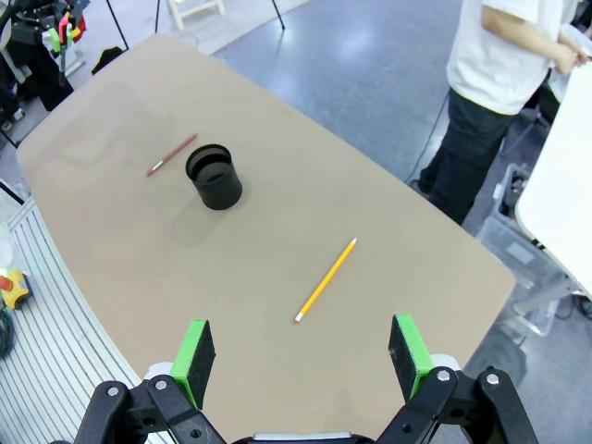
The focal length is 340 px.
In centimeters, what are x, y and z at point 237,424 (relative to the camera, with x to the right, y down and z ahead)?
(-9.5, 31.2, 47.0)

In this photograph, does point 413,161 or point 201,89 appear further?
point 413,161

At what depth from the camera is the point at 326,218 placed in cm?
60.7

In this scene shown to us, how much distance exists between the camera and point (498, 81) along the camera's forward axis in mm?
713

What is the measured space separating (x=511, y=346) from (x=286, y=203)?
93.3cm

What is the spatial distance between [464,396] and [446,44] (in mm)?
2838

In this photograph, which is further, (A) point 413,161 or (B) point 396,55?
(B) point 396,55

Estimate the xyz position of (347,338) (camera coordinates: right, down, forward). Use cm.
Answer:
(8.2, 17.6, 52.0)

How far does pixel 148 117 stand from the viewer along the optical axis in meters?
0.737

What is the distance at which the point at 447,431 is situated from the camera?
1161mm

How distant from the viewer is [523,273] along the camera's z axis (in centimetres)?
145.3

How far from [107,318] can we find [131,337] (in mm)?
65

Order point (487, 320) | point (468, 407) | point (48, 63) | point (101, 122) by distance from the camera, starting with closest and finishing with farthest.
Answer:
point (468, 407) < point (487, 320) < point (101, 122) < point (48, 63)

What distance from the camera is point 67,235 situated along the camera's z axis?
0.617 metres

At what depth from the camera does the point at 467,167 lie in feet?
3.281

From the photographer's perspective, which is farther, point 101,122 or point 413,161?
point 413,161

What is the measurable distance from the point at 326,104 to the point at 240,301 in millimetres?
1678

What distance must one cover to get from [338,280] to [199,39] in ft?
8.257

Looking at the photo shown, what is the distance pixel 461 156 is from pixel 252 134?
0.678 m

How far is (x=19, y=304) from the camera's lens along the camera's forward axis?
26.85 inches

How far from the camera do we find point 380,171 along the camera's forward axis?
0.641 meters

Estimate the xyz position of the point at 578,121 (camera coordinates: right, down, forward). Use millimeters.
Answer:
(837, -320, 704)

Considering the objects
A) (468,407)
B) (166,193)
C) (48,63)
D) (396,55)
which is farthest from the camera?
(396,55)
